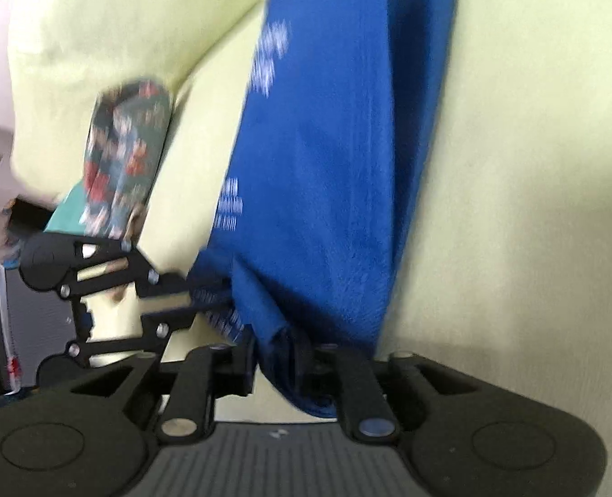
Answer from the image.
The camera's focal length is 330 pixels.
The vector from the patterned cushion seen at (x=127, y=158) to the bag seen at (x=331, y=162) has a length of 0.413 m.
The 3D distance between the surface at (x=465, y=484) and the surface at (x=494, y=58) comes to 0.177 m.
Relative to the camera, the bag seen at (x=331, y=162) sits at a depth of 0.162 m.
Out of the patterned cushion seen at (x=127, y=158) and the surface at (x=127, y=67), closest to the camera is the patterned cushion seen at (x=127, y=158).
